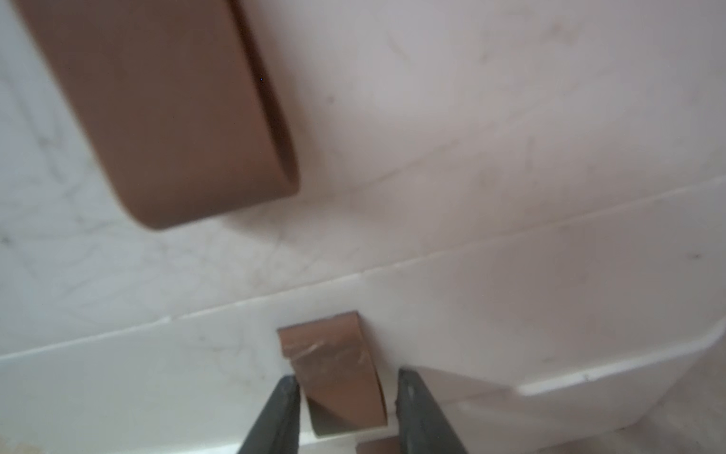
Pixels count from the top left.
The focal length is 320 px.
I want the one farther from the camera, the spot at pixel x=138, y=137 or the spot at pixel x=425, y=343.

That's the spot at pixel x=425, y=343.

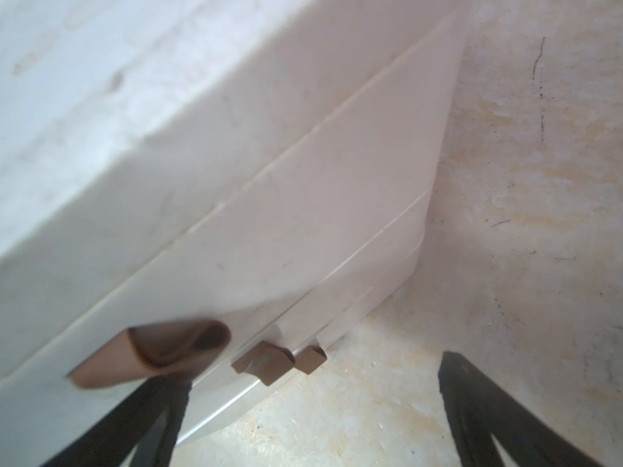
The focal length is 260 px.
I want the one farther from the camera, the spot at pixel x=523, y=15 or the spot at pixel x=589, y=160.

That's the spot at pixel x=523, y=15.

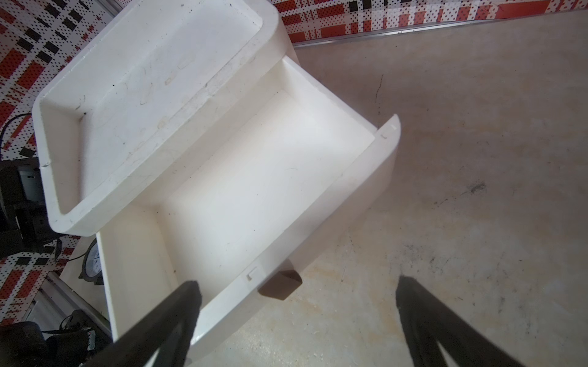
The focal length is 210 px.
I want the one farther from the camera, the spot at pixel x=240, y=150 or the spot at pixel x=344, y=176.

That's the spot at pixel x=240, y=150.

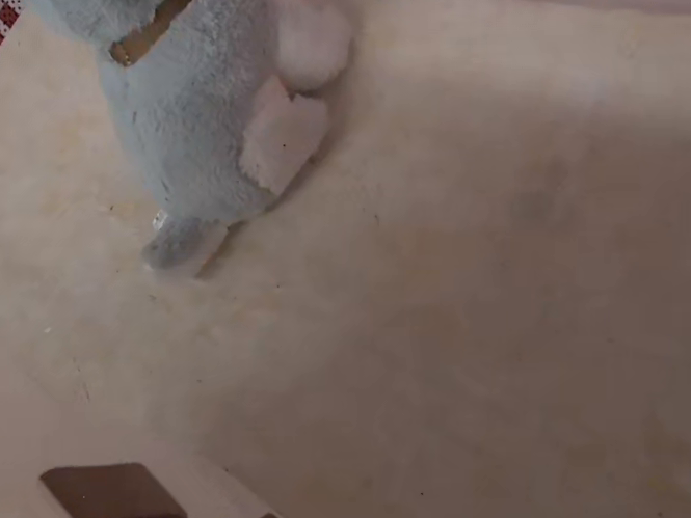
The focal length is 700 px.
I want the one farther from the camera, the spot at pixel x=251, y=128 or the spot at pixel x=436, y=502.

That's the spot at pixel x=251, y=128.

